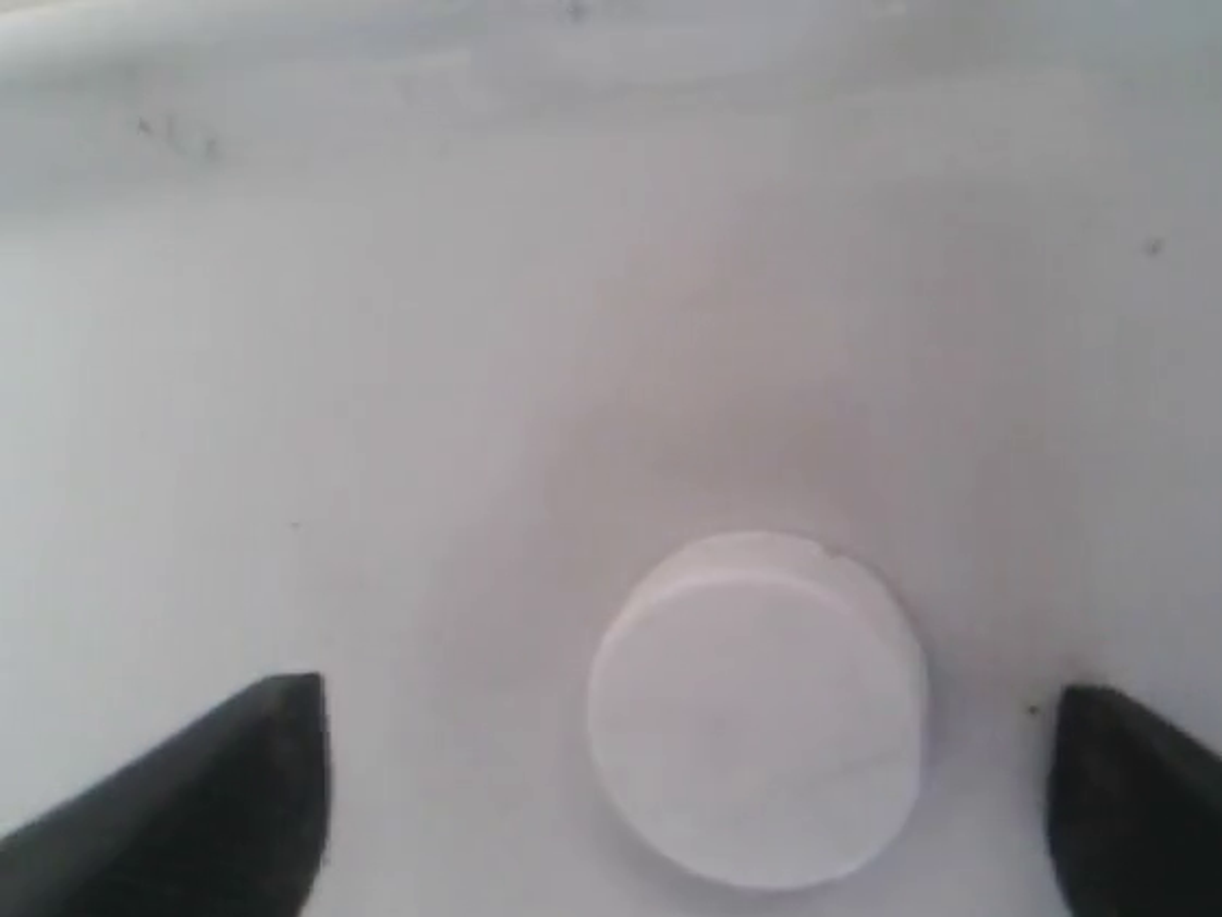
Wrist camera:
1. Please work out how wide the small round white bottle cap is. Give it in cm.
About 3.8 cm, judging by the image.
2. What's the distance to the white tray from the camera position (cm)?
It's roughly 11.9 cm from the lens.
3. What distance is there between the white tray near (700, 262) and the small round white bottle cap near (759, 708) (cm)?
Around 5.1 cm, point to point.
